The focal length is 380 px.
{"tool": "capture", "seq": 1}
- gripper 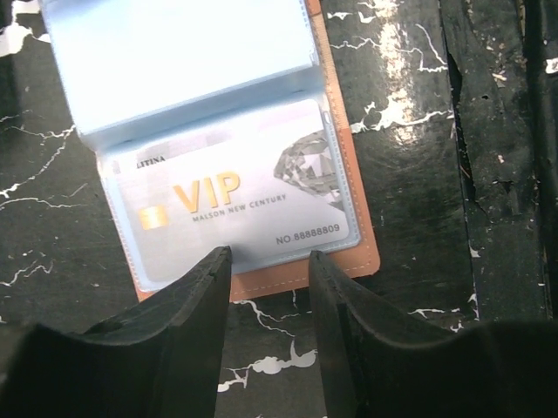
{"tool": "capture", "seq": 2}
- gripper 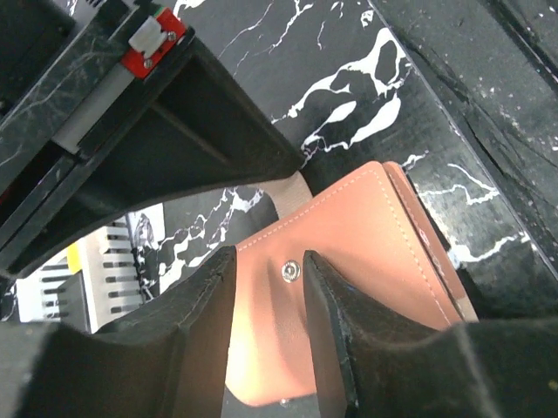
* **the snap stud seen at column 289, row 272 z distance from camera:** 16.2 centimeters
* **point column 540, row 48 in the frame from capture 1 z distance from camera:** 14.1 centimeters
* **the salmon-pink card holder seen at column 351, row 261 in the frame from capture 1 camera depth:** 15.1 centimeters
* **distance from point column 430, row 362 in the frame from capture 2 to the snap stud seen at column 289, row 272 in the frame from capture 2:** 12.3 centimeters
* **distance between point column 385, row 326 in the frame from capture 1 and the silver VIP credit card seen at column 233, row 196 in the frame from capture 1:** 8.8 centimeters
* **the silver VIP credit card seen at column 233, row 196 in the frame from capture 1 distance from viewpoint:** 14.8 centimeters
